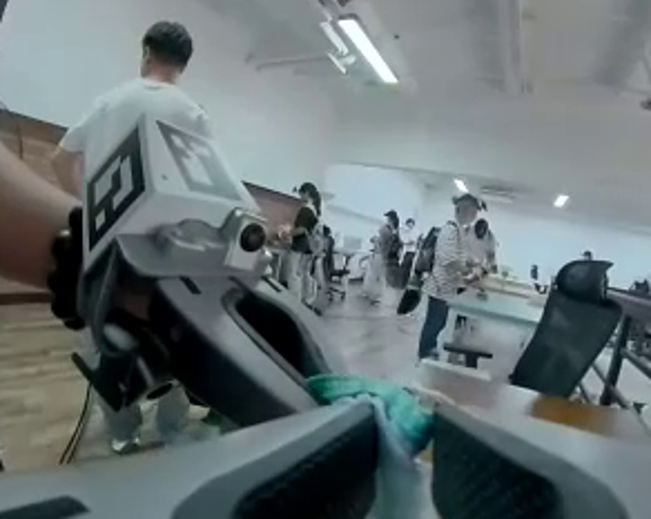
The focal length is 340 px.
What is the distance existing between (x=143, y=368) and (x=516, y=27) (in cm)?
355.5

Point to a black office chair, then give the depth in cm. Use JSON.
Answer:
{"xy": [569, 326], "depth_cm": 109.2}

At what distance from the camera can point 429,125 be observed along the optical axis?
412.2 cm

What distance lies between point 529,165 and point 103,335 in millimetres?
4374

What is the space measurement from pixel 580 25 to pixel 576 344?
3185mm

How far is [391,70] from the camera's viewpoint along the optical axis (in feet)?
10.10

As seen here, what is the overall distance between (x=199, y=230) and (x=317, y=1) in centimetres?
280.8

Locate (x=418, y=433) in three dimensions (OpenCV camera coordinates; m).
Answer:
(0.028, 0.057, 0.100)

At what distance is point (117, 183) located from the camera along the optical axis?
0.540 ft

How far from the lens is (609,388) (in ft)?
3.53

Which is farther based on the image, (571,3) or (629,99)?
(629,99)

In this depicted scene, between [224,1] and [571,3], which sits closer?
[571,3]

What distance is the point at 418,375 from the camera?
83.1cm

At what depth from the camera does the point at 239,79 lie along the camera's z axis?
346.7 cm

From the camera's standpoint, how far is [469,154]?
12.721ft

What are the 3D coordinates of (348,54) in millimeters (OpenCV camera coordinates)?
(157, -1977, 2917)

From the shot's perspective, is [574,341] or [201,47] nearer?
[574,341]

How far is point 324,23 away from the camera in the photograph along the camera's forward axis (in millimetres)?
2447
